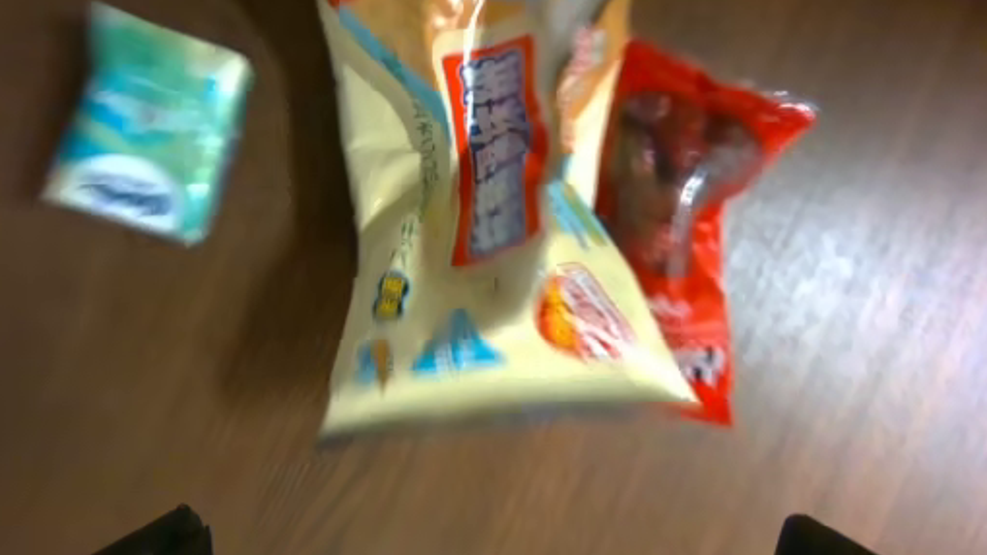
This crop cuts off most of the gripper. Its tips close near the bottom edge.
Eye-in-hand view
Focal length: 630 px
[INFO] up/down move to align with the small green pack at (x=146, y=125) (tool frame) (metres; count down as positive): -0.037
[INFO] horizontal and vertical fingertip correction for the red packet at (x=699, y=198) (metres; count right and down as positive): (0.086, -0.006)
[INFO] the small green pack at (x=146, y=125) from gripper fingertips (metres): 0.229
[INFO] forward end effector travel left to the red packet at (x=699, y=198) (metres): 0.187
